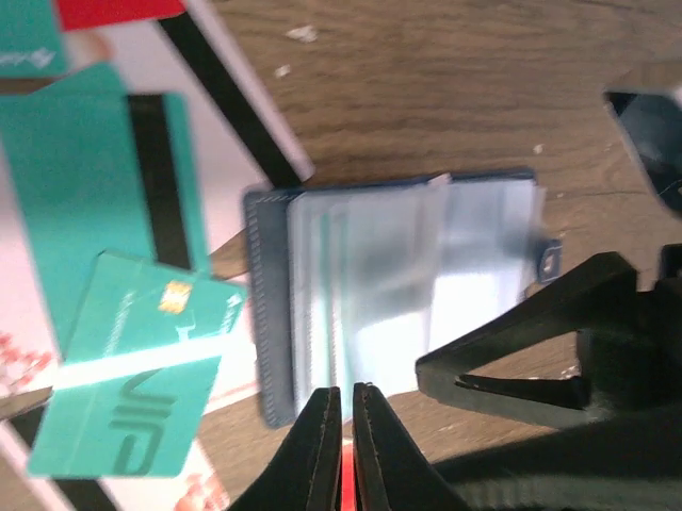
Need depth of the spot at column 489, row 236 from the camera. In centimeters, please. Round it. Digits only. 21
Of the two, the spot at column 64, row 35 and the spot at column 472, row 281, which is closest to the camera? spot at column 64, row 35
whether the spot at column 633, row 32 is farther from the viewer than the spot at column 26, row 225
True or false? true
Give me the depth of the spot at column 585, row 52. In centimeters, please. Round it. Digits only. 22
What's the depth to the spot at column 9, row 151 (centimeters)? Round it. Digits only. 12
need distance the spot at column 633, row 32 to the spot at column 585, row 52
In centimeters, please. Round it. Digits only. 4
